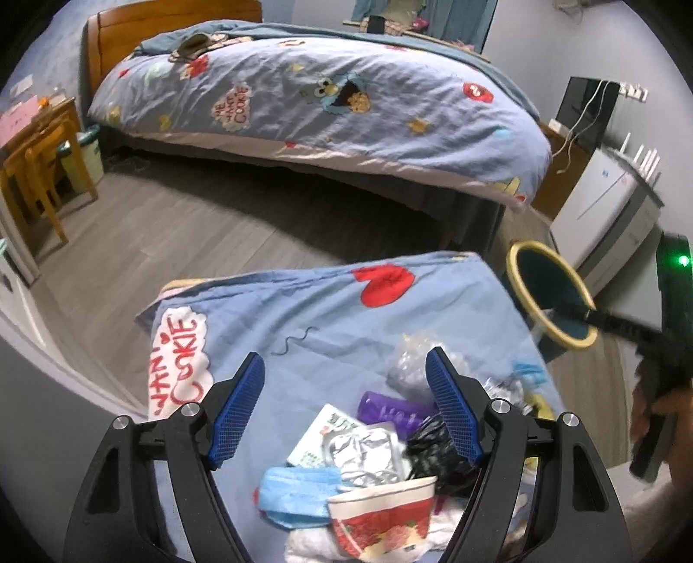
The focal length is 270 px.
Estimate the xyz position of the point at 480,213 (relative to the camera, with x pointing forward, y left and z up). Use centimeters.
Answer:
(58.1, -32.8, 17.8)

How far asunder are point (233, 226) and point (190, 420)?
75.6 centimetres

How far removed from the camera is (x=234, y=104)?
1.939ft

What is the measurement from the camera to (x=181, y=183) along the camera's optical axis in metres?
0.829

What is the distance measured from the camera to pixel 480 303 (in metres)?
0.371

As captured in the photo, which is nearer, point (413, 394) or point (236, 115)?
point (413, 394)

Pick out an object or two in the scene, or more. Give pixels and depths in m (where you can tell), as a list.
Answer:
- blue cartoon cloth (303, 312): 0.308 m
- bed (325, 100): 0.536 m
- blue face mask (295, 490): 0.167 m
- black bag (433, 438): 0.213 m
- purple wrapper (390, 409): 0.236 m
- white cabinet (607, 204)

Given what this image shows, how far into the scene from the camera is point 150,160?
3.036 feet

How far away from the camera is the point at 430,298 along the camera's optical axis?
0.360 m

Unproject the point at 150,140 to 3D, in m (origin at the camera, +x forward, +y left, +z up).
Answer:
(0.787, 0.848, 0.632)

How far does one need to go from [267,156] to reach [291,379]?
61.8cm

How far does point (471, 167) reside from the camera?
0.441m

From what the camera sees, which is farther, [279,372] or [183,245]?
[183,245]

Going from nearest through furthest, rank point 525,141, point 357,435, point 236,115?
1. point 357,435
2. point 525,141
3. point 236,115

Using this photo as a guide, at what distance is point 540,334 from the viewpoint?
34.7 cm

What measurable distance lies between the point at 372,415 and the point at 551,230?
52.76 inches

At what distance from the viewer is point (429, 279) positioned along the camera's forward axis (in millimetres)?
380

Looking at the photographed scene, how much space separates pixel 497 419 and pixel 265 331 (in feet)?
0.837
